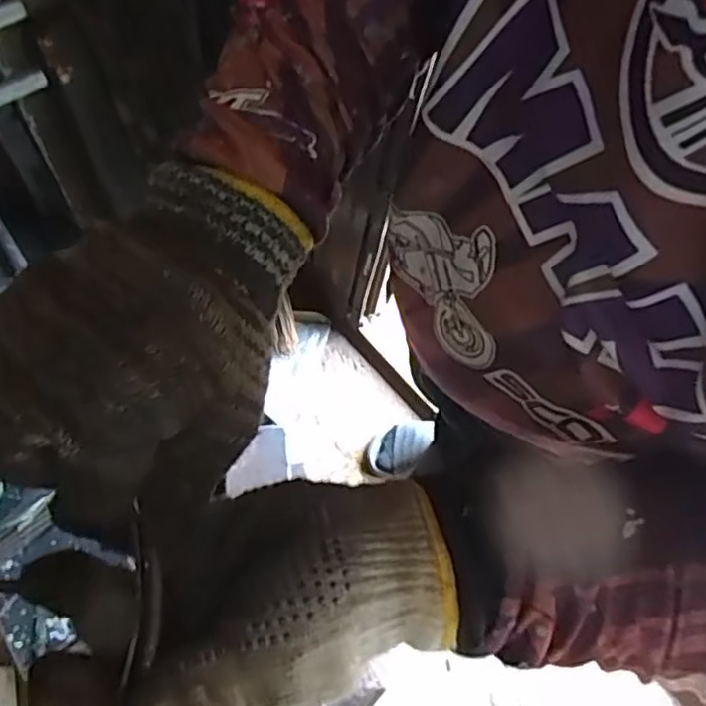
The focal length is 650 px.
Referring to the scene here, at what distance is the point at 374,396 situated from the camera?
128.2cm

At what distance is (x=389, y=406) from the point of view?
1278mm

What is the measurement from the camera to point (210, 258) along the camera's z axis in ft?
0.818

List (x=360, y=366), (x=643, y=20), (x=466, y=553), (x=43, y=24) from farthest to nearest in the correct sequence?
(x=360, y=366)
(x=43, y=24)
(x=466, y=553)
(x=643, y=20)

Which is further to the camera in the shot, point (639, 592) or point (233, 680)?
point (639, 592)

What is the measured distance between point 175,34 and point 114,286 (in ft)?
3.271

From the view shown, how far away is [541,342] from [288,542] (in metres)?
0.141

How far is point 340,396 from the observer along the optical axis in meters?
1.274

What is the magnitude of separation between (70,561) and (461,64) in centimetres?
24.8

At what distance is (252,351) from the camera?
0.254 m

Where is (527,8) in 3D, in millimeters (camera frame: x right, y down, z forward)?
(58, -118, 228)

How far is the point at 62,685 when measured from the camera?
21.0cm

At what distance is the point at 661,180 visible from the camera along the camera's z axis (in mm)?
213

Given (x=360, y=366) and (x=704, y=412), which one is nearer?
(x=704, y=412)

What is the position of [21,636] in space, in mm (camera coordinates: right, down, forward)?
(-388, 330, 726)

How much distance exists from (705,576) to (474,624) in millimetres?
97

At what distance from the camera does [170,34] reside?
3.472 ft

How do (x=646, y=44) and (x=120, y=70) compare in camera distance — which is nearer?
(x=646, y=44)

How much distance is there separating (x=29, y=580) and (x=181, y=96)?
3.787 ft

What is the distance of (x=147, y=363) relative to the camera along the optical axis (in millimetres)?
223

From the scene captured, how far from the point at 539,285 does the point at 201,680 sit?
0.207 m

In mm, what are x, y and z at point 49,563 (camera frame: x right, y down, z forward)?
(-122, 84, 249)

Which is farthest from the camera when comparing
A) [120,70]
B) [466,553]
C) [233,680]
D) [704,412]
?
[120,70]
